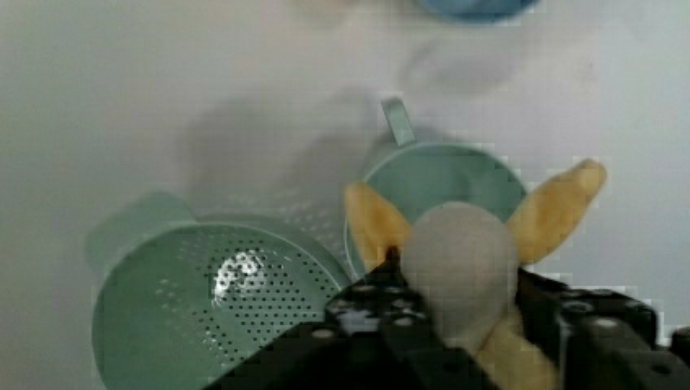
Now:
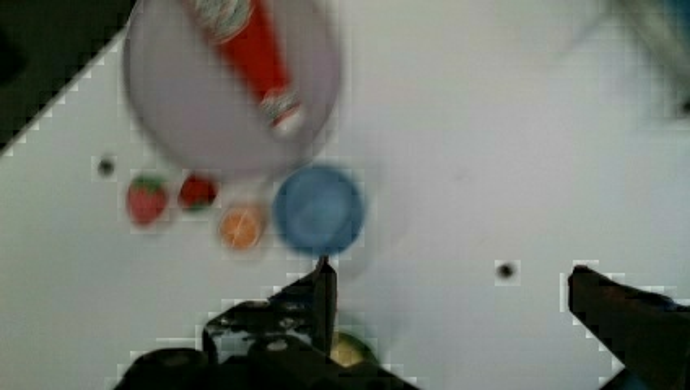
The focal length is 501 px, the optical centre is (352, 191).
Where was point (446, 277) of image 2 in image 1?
out of view
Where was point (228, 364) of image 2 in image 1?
on the gripper
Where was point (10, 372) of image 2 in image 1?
out of view
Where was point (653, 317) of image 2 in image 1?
on the gripper
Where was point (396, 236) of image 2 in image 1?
out of view
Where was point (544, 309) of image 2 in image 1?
out of view
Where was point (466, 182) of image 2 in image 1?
out of view
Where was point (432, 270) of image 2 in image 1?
out of view
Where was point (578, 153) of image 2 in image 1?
out of view
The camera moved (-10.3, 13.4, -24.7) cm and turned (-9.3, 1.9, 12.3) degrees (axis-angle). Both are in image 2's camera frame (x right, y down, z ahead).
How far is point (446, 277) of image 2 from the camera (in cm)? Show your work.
Same point in image 1: out of view, so can't triangulate
Estimated depth ~ 60.6 cm
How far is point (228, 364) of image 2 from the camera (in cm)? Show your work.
Same point in image 1: it moves with the camera, so can't triangulate
Estimated depth ~ 10.4 cm
